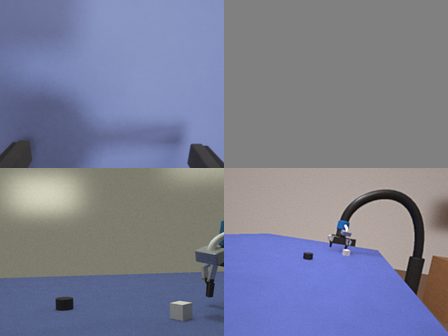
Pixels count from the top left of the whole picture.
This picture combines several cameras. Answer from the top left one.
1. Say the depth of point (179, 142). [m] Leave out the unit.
0.120
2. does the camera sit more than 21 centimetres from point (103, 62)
No
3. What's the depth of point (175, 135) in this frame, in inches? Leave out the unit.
4.7
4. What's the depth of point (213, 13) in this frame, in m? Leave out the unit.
0.103
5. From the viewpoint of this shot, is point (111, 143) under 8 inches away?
Yes
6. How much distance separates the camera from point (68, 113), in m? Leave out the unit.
0.105
